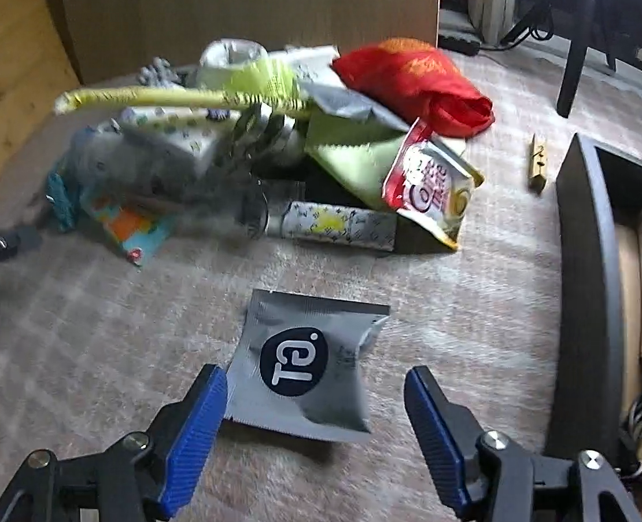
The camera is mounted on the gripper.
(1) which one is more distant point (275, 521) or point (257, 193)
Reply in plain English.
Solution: Point (257, 193) sits farther back.
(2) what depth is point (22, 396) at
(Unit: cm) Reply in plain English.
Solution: About 17.3 centimetres from the camera.
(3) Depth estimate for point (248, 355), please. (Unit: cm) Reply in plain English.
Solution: Maybe 18.0 centimetres.
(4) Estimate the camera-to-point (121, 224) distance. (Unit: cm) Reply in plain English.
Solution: Approximately 23.4 centimetres.
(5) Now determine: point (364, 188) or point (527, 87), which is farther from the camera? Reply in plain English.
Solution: I'd go with point (527, 87).
